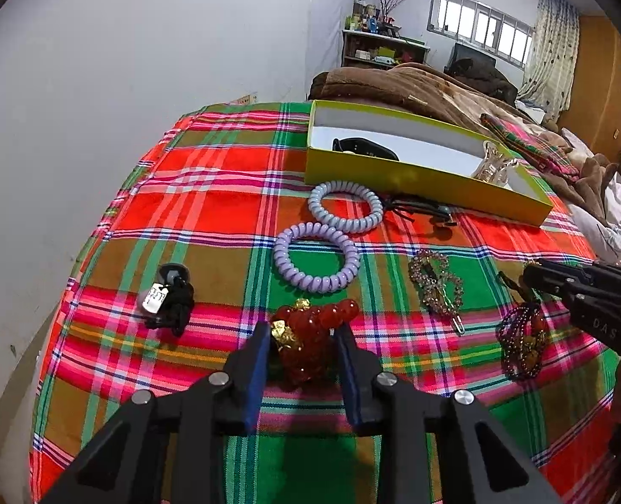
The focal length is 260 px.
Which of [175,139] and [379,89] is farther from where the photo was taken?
[379,89]

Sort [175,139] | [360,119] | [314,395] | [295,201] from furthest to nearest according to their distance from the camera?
[360,119] > [175,139] > [295,201] > [314,395]

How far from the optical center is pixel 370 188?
206 mm

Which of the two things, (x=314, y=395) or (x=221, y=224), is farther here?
(x=221, y=224)

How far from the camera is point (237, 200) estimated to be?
18.9 centimetres

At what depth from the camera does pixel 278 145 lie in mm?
256

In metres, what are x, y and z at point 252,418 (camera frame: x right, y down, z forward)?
(-0.017, 0.050, 0.065)

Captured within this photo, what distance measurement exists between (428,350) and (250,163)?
206mm

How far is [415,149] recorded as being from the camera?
28.3cm

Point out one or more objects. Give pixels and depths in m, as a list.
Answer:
- metal tag [157, 298]: 0.117 m

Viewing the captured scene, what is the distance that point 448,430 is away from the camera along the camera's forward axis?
5.6 centimetres

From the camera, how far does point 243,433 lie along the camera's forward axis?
6.1 centimetres

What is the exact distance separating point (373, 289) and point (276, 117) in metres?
0.274

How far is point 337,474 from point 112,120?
877 mm

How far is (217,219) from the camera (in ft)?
0.573

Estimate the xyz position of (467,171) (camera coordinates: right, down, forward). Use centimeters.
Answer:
(19.1, -9.9, 26.6)

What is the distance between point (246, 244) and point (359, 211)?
0.285ft

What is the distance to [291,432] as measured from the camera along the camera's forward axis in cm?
9.4
